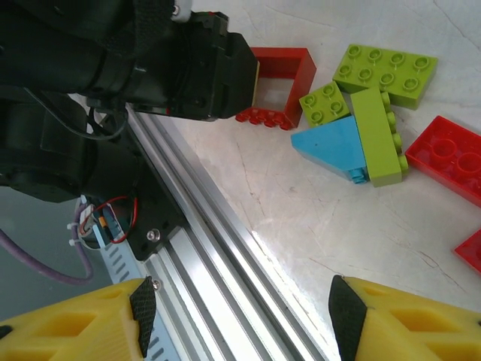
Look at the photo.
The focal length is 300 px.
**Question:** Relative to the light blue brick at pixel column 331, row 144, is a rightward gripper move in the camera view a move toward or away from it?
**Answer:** toward

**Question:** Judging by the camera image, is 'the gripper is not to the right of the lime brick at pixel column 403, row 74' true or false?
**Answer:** true

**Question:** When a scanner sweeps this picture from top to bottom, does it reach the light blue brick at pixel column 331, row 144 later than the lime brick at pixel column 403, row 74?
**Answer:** yes

